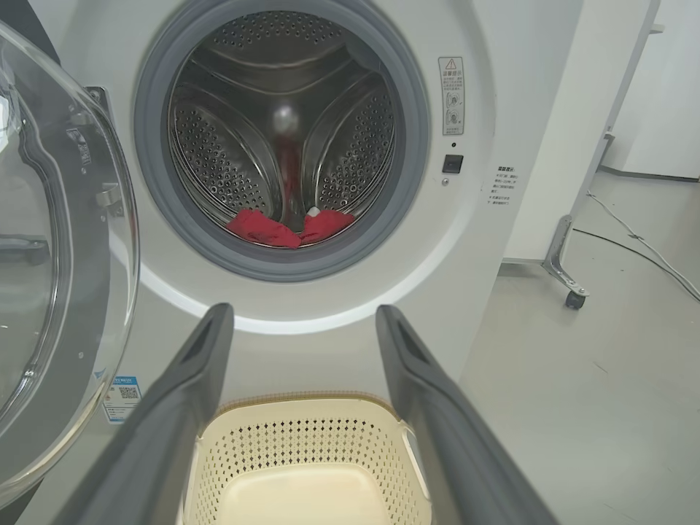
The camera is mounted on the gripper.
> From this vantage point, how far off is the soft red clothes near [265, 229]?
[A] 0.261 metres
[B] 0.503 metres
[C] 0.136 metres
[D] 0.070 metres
[B]
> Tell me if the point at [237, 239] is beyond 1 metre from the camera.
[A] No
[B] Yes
[A]
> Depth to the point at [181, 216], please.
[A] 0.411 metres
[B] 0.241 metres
[A]
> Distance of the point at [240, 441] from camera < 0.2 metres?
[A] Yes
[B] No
[B]
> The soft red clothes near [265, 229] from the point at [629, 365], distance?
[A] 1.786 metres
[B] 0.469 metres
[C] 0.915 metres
[C]
